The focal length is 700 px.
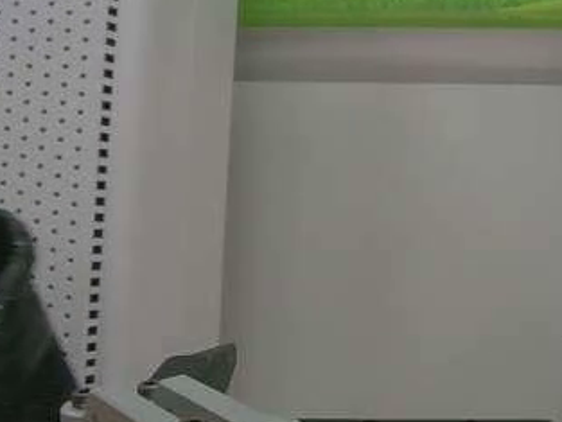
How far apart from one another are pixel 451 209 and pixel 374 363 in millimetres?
262

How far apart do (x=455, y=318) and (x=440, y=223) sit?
0.475ft

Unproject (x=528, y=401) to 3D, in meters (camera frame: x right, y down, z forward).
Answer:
(0.366, 0.282, 1.007)

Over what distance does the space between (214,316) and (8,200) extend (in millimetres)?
311

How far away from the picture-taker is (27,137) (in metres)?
0.65

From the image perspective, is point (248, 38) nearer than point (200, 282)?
No

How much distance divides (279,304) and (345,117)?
30.7cm

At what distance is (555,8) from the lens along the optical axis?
1.01 meters

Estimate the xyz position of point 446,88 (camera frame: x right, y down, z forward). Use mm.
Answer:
(252, -186, 1048)

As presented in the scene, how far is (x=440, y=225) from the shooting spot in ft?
3.43

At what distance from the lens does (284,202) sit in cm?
110.4

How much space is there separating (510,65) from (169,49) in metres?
0.57

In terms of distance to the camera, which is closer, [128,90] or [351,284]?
[128,90]

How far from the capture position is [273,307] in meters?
1.10

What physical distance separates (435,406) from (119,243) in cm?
60.6

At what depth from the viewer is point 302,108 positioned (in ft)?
3.61

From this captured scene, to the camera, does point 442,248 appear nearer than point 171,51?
No

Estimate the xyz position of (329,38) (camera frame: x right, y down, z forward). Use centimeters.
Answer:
(7.7, -27.0, 109.3)

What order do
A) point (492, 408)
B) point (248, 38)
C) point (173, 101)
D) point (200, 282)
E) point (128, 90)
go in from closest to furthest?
point (128, 90)
point (173, 101)
point (200, 282)
point (492, 408)
point (248, 38)

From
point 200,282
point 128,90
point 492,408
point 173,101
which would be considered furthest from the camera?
point 492,408

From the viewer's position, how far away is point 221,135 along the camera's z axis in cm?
86.5

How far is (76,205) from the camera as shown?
63.6cm

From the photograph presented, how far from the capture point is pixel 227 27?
87.2 cm
